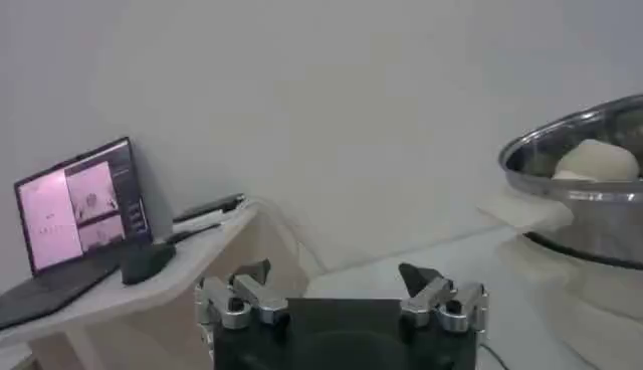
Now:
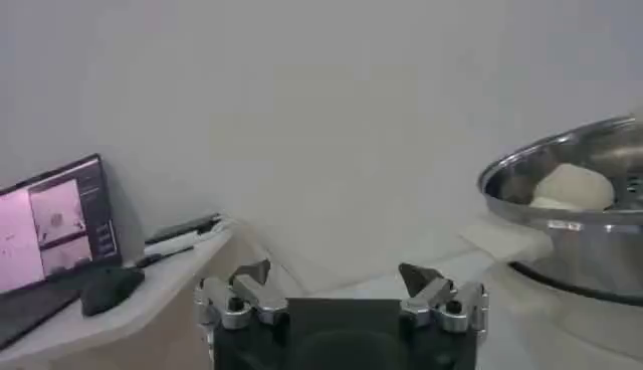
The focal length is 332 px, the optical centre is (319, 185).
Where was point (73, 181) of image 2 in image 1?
[105, 163]
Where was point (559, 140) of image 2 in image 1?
[583, 116]
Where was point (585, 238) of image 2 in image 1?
[605, 207]
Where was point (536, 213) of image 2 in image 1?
[557, 185]
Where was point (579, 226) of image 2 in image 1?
[600, 196]
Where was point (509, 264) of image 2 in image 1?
[528, 235]
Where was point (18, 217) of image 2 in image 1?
[56, 197]
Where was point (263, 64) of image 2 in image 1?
[284, 46]
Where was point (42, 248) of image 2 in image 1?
[79, 226]
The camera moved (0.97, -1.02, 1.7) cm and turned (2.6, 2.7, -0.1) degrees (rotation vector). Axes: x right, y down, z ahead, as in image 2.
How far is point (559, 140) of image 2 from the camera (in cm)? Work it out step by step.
Same point in image 1: (583, 116)
Lens distortion: small
Corrected for the turn = (583, 116) rotated by (-2.6, -2.7, 0.1) degrees = (556, 134)
Parallax in y = 134 - 140 = -6 px, too small to triangulate
Estimated depth ≈ 43.2 cm
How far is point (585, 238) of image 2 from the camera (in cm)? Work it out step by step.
Same point in image 1: (605, 207)
Lens distortion: small
Corrected for the turn = (605, 207) rotated by (-2.6, -2.7, 0.1) degrees = (580, 222)
Parallax in y = 222 - 238 = -16 px
Pixels from centre = 222 - 185 = 37 px
Depth = (focal length * move down - pixels from centre * move ahead) / parallax = (332 * (-1.02) - 37 * 1.7) / (-16) = (-338.64 - 62.9) / (-16) = -401.54 / (-16) = 25.1 cm
